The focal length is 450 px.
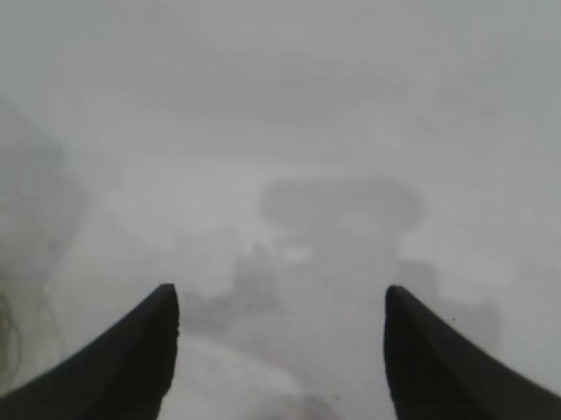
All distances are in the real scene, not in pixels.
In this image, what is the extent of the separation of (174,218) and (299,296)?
0.093 m

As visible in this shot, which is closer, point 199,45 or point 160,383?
point 160,383

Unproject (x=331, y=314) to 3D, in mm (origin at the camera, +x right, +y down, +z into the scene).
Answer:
(28, 66, 262)

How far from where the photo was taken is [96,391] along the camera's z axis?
0.238 feet

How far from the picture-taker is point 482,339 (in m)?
0.247

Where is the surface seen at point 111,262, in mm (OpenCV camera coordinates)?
(-109, 40, 287)

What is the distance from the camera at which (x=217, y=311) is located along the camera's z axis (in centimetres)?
27.2

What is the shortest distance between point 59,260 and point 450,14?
29.1 centimetres

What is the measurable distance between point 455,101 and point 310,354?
17.2cm

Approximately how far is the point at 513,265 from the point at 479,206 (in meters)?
0.037

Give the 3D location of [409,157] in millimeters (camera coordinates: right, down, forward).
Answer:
(75, -26, 268)

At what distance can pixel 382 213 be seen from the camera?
0.873 ft

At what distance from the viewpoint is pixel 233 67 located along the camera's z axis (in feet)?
0.965

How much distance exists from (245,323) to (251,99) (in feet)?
0.460

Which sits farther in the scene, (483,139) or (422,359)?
(483,139)

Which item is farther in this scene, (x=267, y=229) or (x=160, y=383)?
(x=267, y=229)

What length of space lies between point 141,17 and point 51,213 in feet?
0.477

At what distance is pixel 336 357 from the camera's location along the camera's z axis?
25.7cm

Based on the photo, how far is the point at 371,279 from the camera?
0.261 metres

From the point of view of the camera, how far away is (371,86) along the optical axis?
27.8 centimetres

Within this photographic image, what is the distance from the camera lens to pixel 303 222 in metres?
0.272
